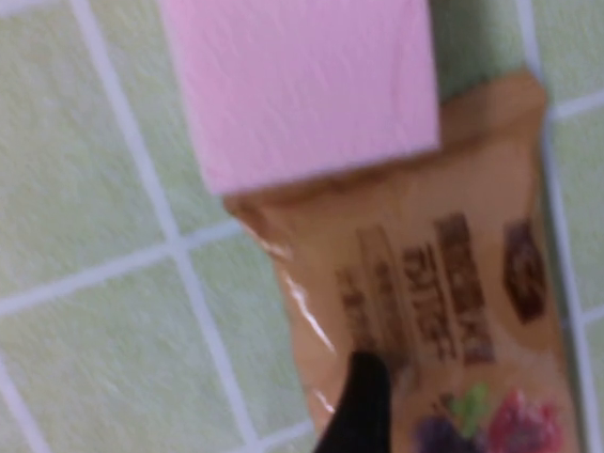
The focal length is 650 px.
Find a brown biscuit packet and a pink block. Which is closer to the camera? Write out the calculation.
Brown biscuit packet: pixel (408, 262), depth ~ 11.7 cm
Pink block: pixel (305, 60), depth ~ 9.0 cm
Compare the depths: 9.0 < 11.7
Answer: pink block
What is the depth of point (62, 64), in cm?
11.3
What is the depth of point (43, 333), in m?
0.125
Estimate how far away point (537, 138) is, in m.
0.125
